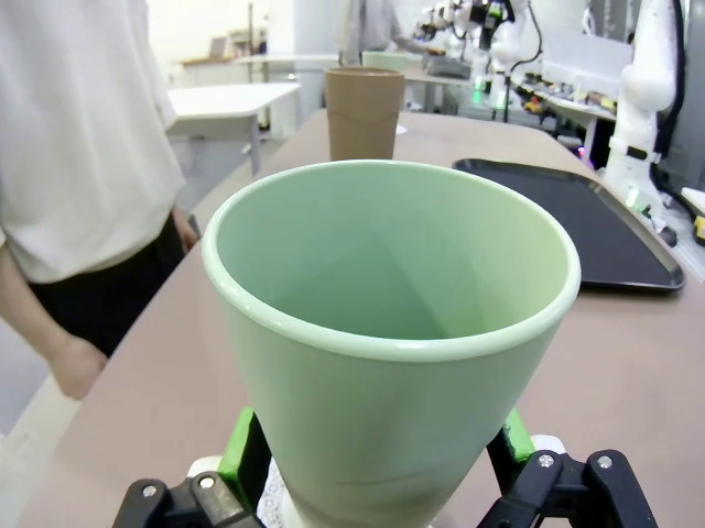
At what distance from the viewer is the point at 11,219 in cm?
34.8

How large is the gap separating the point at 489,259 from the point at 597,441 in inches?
7.51

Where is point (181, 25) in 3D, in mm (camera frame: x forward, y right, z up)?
(3787, -2006, 2885)

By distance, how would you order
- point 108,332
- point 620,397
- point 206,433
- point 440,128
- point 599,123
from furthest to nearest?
1. point 599,123
2. point 440,128
3. point 108,332
4. point 620,397
5. point 206,433

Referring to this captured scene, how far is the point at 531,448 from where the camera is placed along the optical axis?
99mm

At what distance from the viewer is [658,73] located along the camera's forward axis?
587mm

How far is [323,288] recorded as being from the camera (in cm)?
12.8

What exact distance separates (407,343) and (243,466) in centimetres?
7.2

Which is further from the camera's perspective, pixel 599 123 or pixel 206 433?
pixel 599 123

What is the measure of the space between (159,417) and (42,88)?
1.284 ft

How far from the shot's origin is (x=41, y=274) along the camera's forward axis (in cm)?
38.9

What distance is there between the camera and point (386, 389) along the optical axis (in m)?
0.062

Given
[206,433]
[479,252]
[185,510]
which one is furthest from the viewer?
[206,433]

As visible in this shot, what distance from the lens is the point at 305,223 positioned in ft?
0.374

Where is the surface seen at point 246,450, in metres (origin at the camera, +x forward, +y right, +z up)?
(0.105, -0.031, -0.052)

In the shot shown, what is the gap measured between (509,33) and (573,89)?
0.518 metres

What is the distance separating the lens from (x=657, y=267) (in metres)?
0.379

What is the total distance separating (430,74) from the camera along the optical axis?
207.0 centimetres

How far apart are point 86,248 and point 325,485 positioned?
47.3 cm

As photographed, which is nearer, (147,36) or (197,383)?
(197,383)

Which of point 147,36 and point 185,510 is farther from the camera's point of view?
point 147,36

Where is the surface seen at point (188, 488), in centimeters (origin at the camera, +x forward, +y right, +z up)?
(8.9, -4.3, -5.7)

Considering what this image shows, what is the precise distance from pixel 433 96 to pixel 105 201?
3.716 m
